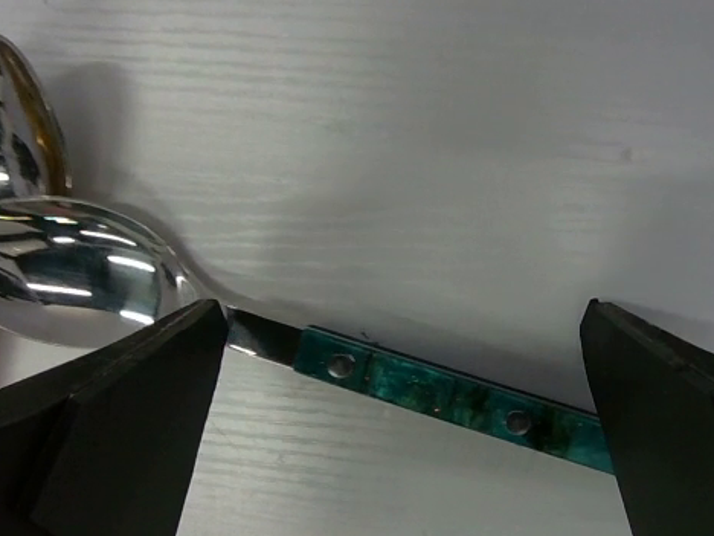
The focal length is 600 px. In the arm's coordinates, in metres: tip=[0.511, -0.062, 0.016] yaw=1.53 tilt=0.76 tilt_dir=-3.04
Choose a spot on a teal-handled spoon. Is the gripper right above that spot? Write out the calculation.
Teal-handled spoon: pixel (450, 400)
Going straight down, the gripper lands at: (404, 306)
Gap right in the image ~ 0.012 m
Gap up in the image ~ -0.025 m
Image right, in the arm's axes = (cos(yaw), sin(yaw)) = (cos(1.53), sin(1.53)) = (0.041, 0.999)
Image up, in the arm's axes = (-sin(yaw), cos(yaw)) = (-0.999, 0.041)
Move = gap right * image right + gap up * image up = 0.012 * (0.041, 0.999) + (-0.025) * (-0.999, 0.041) = (0.025, 0.011) m
Target = tip + move = (0.511, -0.062) + (0.025, 0.011) = (0.536, -0.051) m
Distance to move = sqrt(0.025**2 + 0.011**2) = 0.027 m
Lined up (within 0.02 m)? 0.027 >= 0.02, so no
